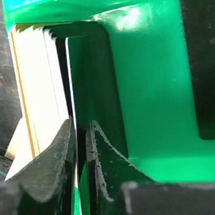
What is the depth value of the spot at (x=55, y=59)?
14.3 centimeters
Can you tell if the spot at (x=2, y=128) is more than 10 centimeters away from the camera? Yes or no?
yes
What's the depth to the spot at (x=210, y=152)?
21.1 centimeters
